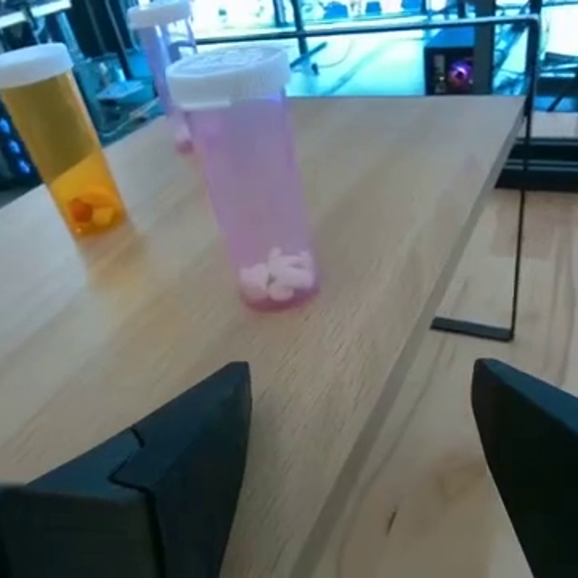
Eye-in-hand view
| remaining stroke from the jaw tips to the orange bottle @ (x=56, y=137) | 0.09 m |
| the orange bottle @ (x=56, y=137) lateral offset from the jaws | left: 0.10 m |
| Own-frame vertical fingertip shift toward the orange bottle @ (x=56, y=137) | up |
